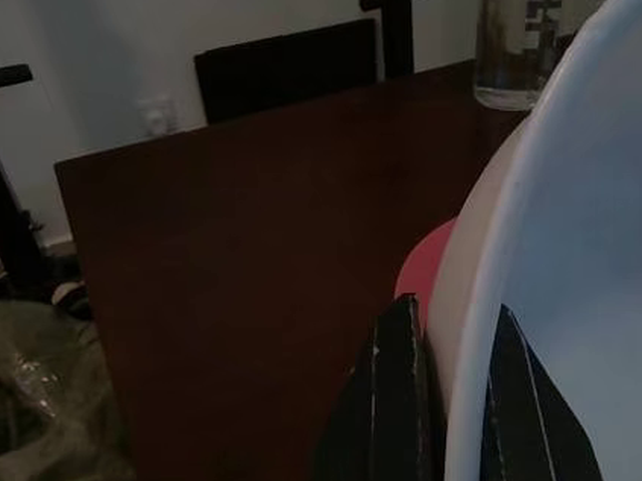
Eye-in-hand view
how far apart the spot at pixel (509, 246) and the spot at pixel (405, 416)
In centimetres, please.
2.3 cm.
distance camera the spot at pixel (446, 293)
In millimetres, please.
85 mm.
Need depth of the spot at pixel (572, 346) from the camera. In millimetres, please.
124 mm.
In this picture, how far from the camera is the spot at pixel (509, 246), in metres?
0.067 m.
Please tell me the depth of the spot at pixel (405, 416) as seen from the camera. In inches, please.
2.8 in.
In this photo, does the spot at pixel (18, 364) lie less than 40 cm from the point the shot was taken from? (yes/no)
No.
